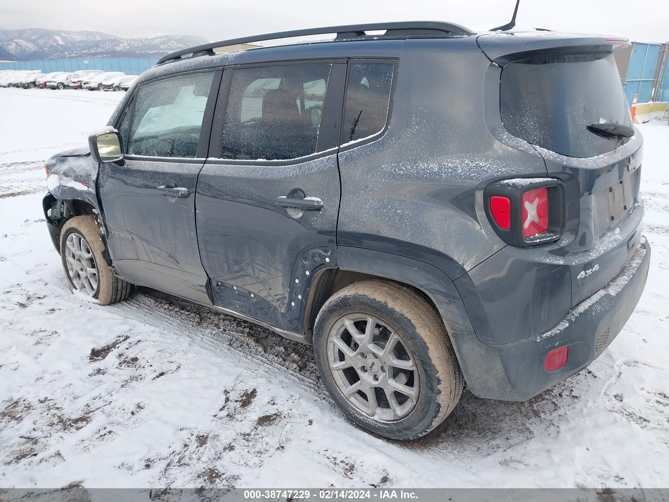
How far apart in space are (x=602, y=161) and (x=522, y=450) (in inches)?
57.2

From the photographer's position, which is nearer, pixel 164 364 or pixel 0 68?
pixel 164 364

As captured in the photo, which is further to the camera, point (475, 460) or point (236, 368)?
point (236, 368)

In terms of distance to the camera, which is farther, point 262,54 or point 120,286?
point 120,286

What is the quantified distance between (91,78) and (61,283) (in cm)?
3744

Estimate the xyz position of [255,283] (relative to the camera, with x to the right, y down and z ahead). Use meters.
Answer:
(-0.47, 0.19, 2.75)

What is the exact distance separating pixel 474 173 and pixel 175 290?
2330 millimetres

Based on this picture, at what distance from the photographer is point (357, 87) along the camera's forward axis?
2.27 metres

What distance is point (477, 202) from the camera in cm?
188

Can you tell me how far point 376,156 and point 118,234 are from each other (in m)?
2.34

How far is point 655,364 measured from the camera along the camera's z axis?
2.96m

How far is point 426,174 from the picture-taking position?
6.58ft

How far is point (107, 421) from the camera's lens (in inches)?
104

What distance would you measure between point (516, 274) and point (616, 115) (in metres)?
1.11

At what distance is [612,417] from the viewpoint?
2.52 meters

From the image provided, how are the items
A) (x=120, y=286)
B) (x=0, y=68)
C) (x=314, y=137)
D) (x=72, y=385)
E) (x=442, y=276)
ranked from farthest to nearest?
(x=0, y=68) → (x=120, y=286) → (x=72, y=385) → (x=314, y=137) → (x=442, y=276)

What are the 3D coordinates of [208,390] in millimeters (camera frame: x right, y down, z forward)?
(-785, 864, 2887)

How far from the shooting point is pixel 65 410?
9.02 feet

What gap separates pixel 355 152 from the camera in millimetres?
2221

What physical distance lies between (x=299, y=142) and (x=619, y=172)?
154 centimetres

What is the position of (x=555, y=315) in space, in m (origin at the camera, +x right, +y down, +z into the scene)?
(0.94, 0.27, 1.98)

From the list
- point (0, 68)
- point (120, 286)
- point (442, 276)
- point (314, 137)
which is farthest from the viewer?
point (0, 68)

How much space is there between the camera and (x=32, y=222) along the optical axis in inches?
254
